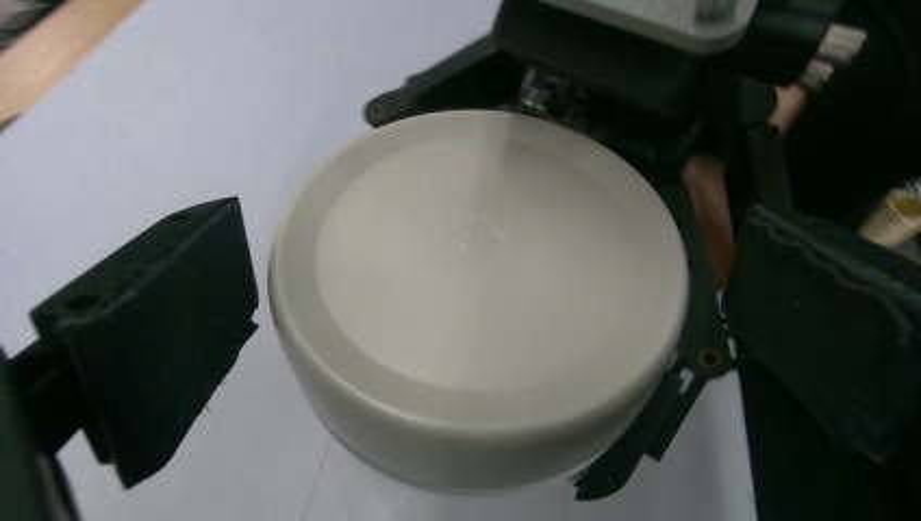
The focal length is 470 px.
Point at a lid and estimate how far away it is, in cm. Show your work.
Location: (478, 276)
Edge pixels: (291, 360), (676, 231)
Apparent size = sqrt((676 - 291)**2 + (360 - 231)**2) = 406 px
Physical size ~ 6.9 cm
Depth = focal length * physical size / apparent size = 470 * 6.9 / 406 = 8.0 cm
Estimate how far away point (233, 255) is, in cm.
7.9
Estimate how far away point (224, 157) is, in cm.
32.5
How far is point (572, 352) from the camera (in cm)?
7.2
